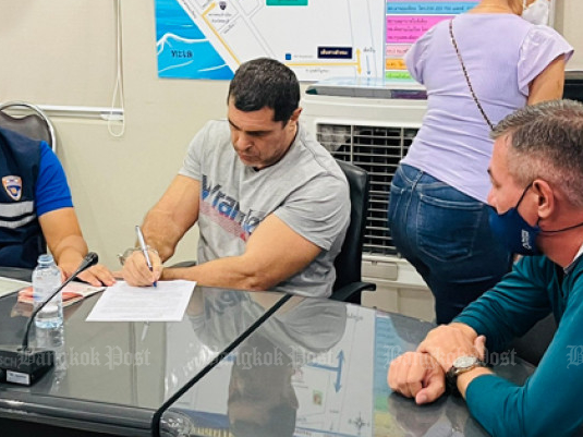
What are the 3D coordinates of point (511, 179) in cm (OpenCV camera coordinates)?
(36, -6, 149)

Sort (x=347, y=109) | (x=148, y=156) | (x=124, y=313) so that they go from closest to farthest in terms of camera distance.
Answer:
1. (x=124, y=313)
2. (x=347, y=109)
3. (x=148, y=156)

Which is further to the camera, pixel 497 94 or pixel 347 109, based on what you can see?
pixel 347 109

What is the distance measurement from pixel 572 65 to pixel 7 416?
222 cm

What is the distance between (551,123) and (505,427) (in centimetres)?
48

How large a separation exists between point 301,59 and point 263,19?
0.68 feet

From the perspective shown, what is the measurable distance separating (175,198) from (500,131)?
3.93ft

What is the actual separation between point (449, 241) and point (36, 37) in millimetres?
2076

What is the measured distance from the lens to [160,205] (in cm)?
252

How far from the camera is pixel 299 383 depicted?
1.60 metres

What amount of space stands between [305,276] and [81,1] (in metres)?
1.80

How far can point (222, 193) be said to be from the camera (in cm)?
242

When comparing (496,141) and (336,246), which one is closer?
(496,141)

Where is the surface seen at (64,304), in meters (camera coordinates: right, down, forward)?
(-0.51, 0.19, 1.99)

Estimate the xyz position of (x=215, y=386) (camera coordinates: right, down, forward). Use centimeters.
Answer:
(-13, 29, 157)

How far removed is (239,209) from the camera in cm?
237

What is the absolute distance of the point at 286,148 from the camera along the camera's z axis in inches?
91.6

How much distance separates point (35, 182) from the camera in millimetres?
2487

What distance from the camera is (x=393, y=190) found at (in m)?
2.46

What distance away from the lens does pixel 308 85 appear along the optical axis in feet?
10.7

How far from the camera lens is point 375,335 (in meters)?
1.81

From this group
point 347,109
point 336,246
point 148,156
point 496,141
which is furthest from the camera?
point 148,156

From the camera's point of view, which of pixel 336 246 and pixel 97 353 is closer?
pixel 97 353
